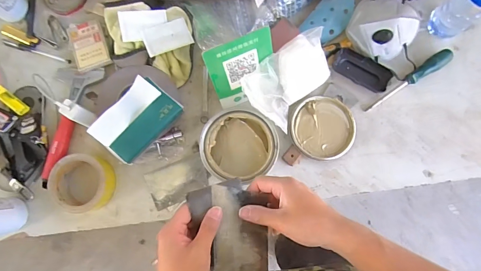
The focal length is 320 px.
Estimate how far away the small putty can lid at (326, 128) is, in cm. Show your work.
Edges: (287, 127), (356, 127)
Actual size across the view ≈ 13.1 cm
Apparent size = 356 - 287 = 69 px
Depth = focal length * actual size / apparent size = 320 * 13.1 / 69 = 60.8 cm
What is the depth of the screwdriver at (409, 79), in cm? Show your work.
Edges: (366, 111), (449, 49)
Actual size across the view ≈ 20.2 cm
Apparent size = sqrt((449 - 366)^2 + (111 - 49)^2) = 104 px
Depth = focal length * actual size / apparent size = 320 * 20.2 / 104 = 62.2 cm
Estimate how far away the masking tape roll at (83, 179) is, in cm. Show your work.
Edges: (47, 182), (116, 182)
Actual size across the view ≈ 12.7 cm
Apparent size = 116 - 47 = 69 px
Depth = focal length * actual size / apparent size = 320 * 12.7 / 69 = 58.9 cm
